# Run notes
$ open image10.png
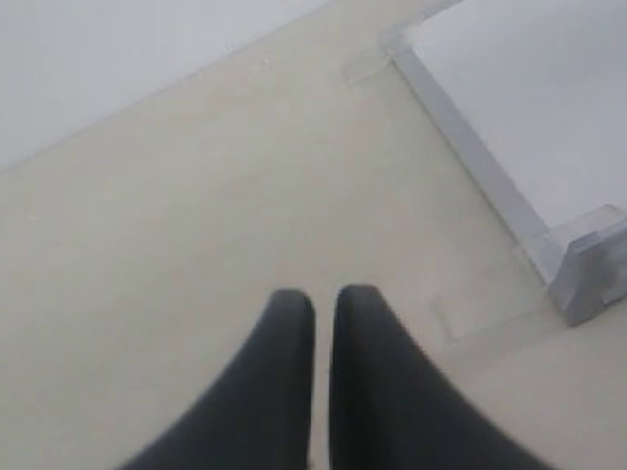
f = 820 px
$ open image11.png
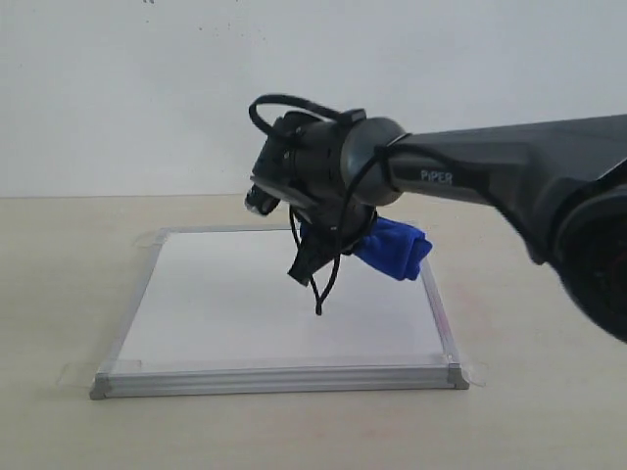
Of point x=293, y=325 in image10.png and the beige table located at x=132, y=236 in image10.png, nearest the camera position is point x=293, y=325 in image10.png.
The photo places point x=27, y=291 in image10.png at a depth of 552 millimetres.
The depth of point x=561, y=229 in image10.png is 354 millimetres.
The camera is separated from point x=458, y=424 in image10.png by 81 millimetres.
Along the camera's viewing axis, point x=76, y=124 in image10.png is 709 millimetres out.
